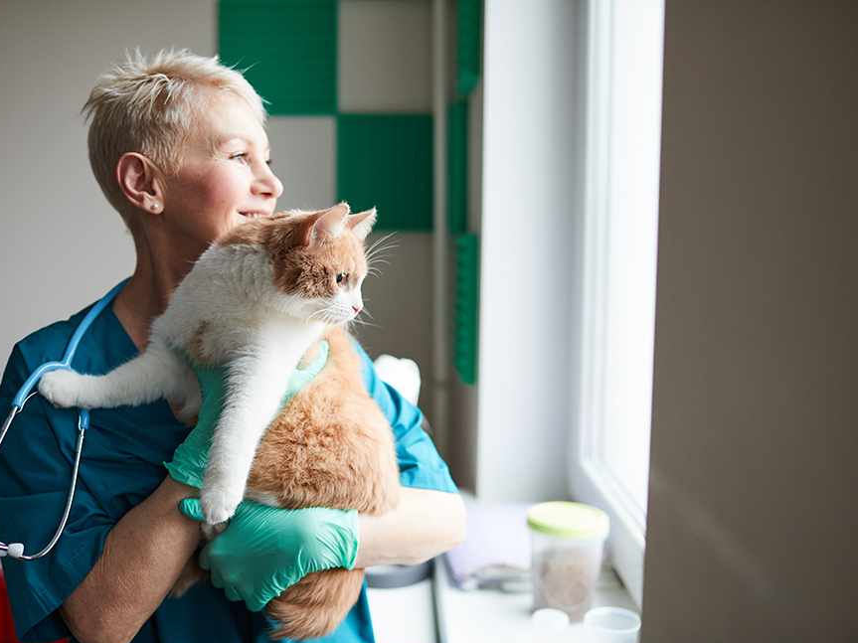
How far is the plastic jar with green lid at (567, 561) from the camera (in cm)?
143.4
